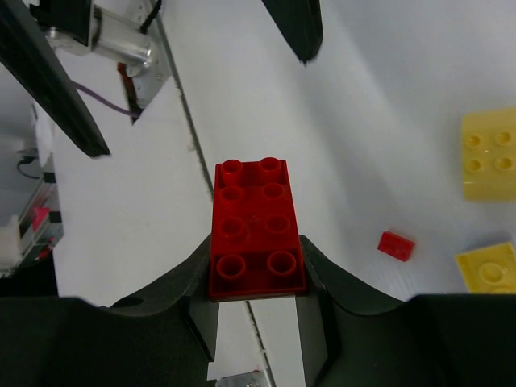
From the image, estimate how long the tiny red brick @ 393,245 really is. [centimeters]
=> ~2.4 centimeters
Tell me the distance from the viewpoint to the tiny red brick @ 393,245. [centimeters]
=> ~25.2 centimeters
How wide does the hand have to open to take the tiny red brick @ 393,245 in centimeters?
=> ~1.7 centimeters
